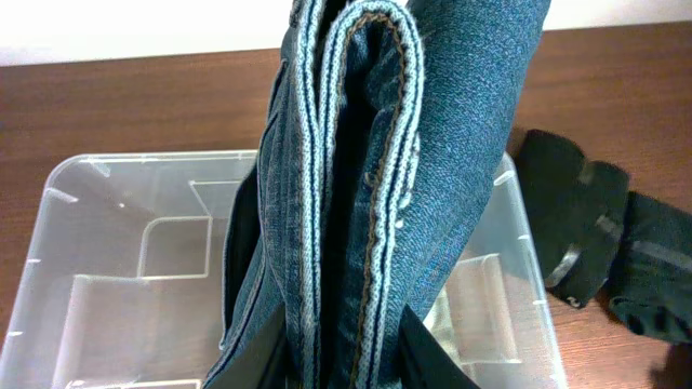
1. The gripper tips — how far from the garment seen at column 650, row 282?
(a) 130.7 cm
(b) 42.5 cm
(c) 89.9 cm
(d) 61.8 cm
b
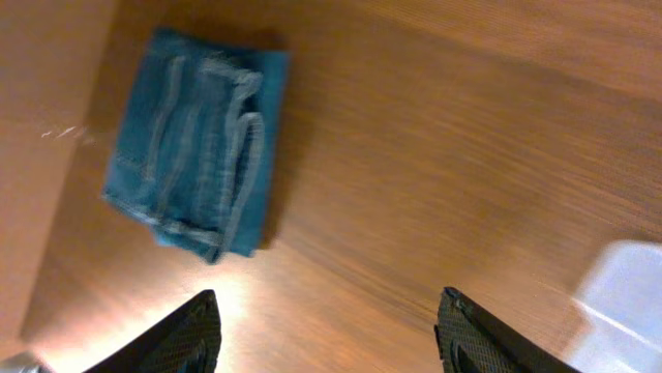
2. The gripper tips — how far from the garment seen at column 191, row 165?
(a) 68.6 cm
(b) 31.9 cm
(c) 147.9 cm
b
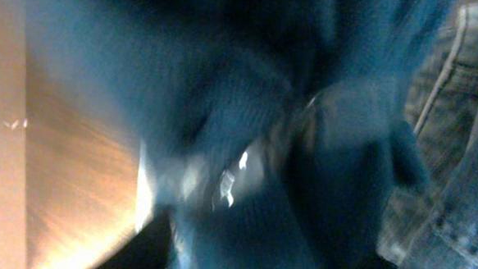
3. The gripper tips — how far from the garment seen at column 441, row 228?
(a) 6.2 cm
(b) 24.0 cm
(c) 15.3 cm
(d) 9.7 cm
d
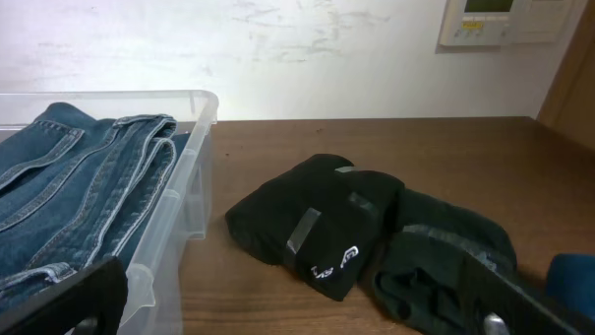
4. The gripper tips — how far from the garment seen at column 62, row 193?
(a) 32.9 cm
(b) 10.7 cm
(c) 15.5 cm
(d) 22.6 cm
d
